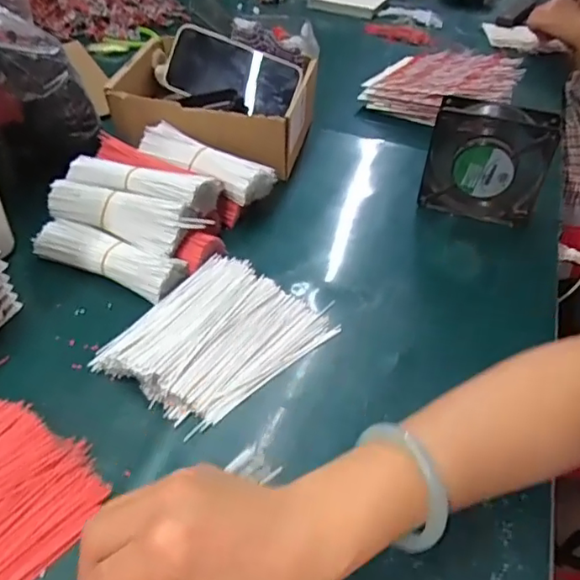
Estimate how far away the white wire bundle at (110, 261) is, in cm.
52.3
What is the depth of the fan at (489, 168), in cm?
59.4
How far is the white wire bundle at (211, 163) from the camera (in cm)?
60.5
